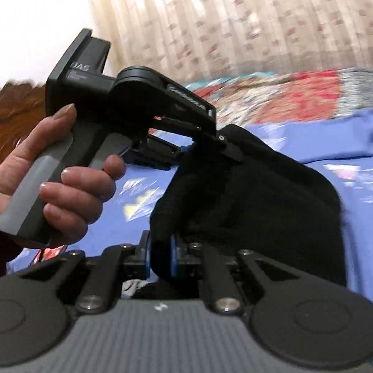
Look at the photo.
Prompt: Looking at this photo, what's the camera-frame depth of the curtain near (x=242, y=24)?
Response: The curtain near (x=242, y=24) lies at roughly 114.1 cm from the camera.

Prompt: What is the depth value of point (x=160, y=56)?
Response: The distance between the lens and point (x=160, y=56) is 147.9 cm.

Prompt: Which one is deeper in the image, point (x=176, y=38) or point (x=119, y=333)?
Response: Comparing point (x=119, y=333) with point (x=176, y=38), the object at greater depth is point (x=176, y=38).

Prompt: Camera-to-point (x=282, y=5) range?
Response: The depth of point (x=282, y=5) is 97.6 cm.

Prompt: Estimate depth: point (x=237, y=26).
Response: Point (x=237, y=26) appears at a camera distance of 115.5 cm.

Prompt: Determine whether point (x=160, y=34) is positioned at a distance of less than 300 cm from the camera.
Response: yes

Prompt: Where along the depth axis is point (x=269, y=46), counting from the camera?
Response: In this image, the depth of point (x=269, y=46) is roughly 116.8 cm.

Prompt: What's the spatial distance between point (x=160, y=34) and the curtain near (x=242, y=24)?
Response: Taking depth into account, point (x=160, y=34) and the curtain near (x=242, y=24) are 59.2 cm apart.

